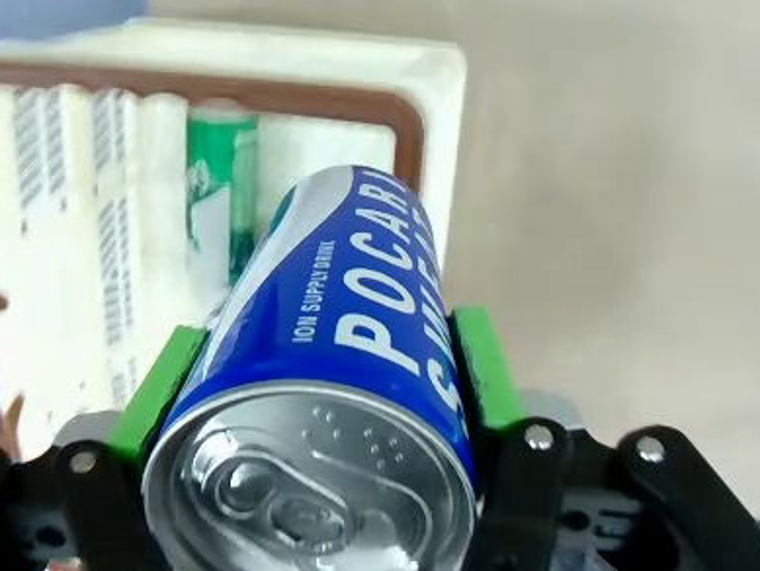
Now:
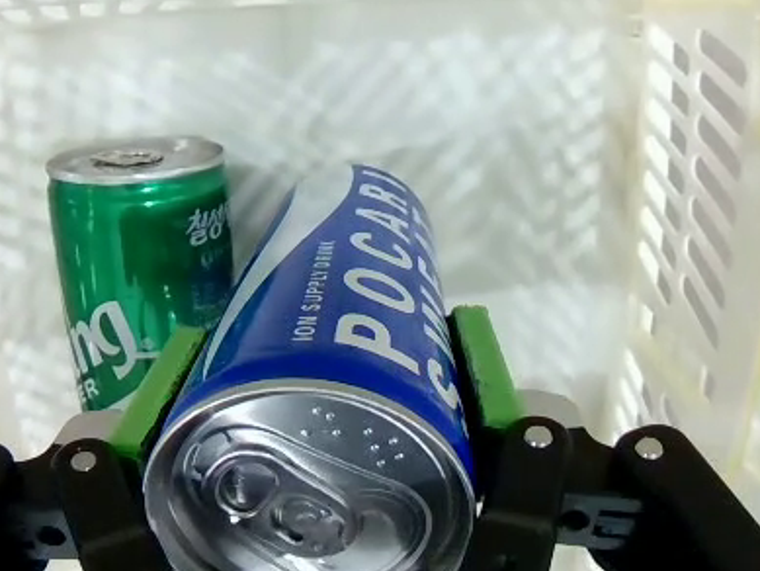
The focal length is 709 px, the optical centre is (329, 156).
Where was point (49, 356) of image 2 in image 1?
[176, 190]
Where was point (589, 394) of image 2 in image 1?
hidden
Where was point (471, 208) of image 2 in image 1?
[367, 151]
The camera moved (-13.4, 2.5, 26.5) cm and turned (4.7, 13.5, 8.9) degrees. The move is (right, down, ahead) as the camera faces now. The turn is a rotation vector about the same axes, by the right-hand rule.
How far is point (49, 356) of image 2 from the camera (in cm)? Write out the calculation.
In image 1: (176, 190)
Lens distortion: too large to triangulate
Estimated depth ≈ 23.7 cm
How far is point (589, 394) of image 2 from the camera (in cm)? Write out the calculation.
In image 1: hidden, so can't triangulate
Estimated depth ≈ 24.1 cm
